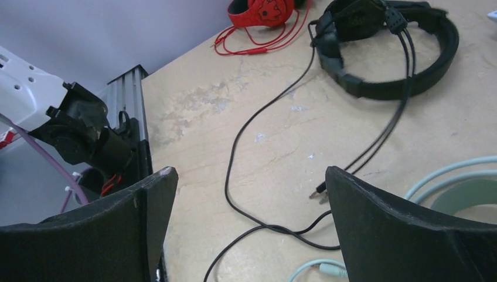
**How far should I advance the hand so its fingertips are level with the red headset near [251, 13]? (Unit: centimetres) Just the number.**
40.9

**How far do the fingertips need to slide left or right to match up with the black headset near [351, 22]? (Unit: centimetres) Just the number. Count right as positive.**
13.8

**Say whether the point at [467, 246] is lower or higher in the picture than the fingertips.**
Lower

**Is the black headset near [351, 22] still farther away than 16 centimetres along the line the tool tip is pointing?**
Yes

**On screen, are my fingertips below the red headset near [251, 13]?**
Yes

